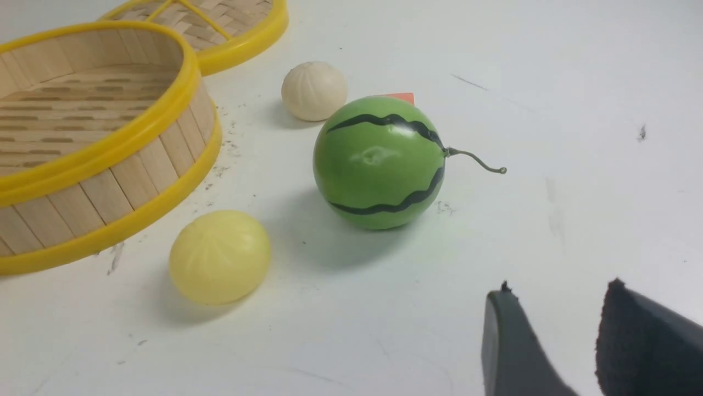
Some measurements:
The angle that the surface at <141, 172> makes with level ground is 84°.
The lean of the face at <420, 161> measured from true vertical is 28°.
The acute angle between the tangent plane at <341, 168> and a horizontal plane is 59°.
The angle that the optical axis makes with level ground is 42°.
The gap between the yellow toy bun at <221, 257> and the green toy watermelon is 3.6 cm.
